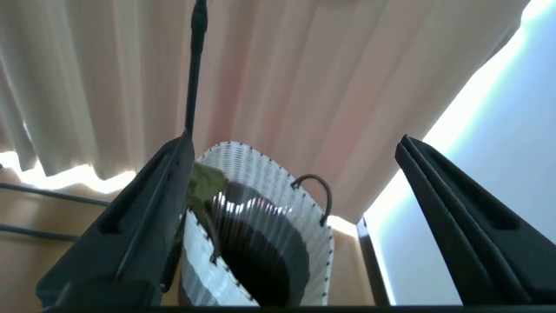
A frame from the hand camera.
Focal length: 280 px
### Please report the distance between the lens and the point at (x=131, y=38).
78.3 cm.

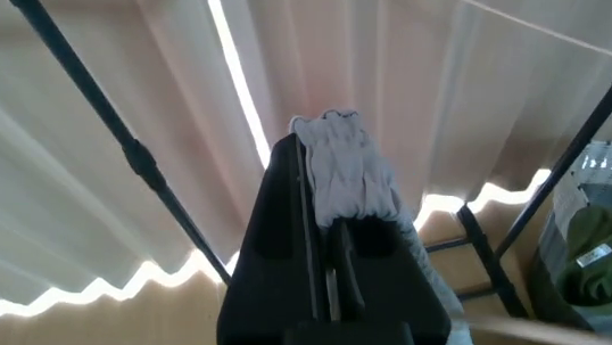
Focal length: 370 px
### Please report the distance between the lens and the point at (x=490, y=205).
127.0 cm.

